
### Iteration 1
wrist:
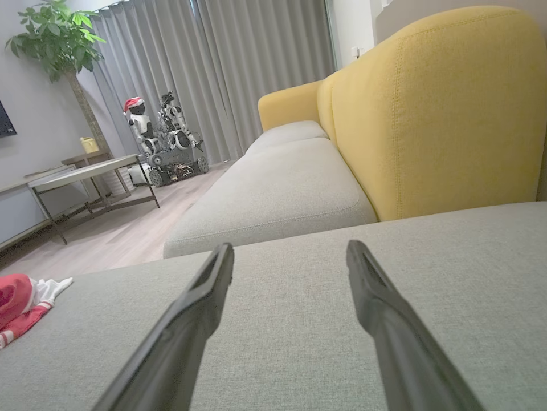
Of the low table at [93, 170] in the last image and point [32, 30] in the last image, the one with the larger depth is point [32, 30] in the last image.

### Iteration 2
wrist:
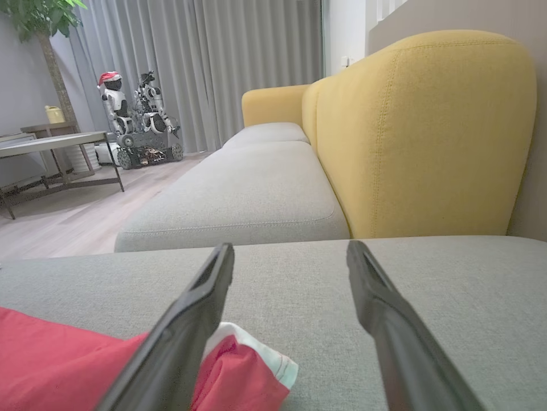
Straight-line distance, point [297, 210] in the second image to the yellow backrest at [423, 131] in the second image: 1 ft.
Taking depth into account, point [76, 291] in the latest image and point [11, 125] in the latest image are 11 ft apart.

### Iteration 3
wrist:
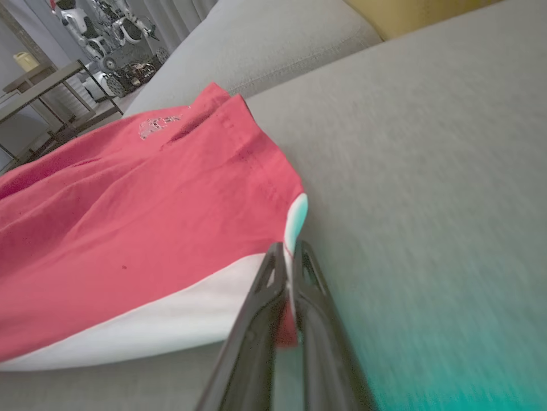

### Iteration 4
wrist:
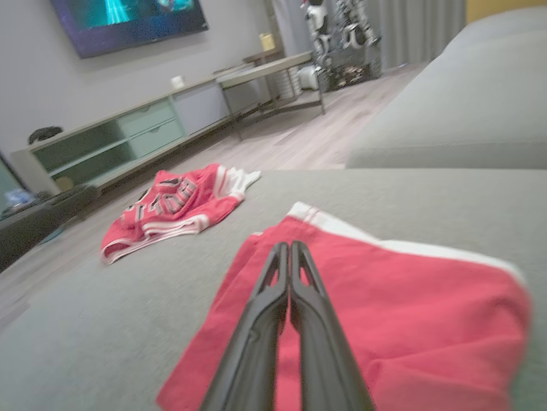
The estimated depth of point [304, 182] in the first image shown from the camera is 3 ft.
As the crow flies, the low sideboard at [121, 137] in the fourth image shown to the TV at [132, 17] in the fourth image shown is 3 ft.
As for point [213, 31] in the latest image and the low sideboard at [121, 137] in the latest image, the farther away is point [213, 31] in the latest image.
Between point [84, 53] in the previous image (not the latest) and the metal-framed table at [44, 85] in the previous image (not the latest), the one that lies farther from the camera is point [84, 53] in the previous image (not the latest).
